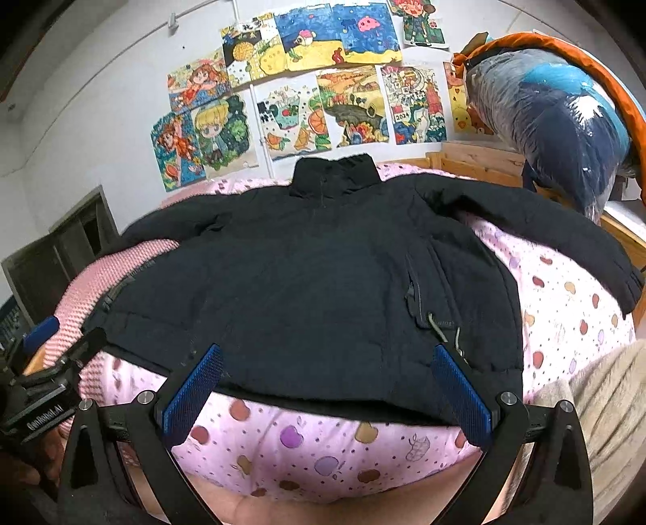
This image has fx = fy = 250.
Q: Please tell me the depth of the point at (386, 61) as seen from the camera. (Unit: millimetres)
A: 750
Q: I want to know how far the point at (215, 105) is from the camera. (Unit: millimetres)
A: 834
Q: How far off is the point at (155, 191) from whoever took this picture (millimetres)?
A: 987
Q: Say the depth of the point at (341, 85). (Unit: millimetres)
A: 816
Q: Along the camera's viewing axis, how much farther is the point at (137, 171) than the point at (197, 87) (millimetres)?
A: 151
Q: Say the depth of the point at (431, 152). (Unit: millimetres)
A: 908
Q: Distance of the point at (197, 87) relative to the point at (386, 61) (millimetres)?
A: 829
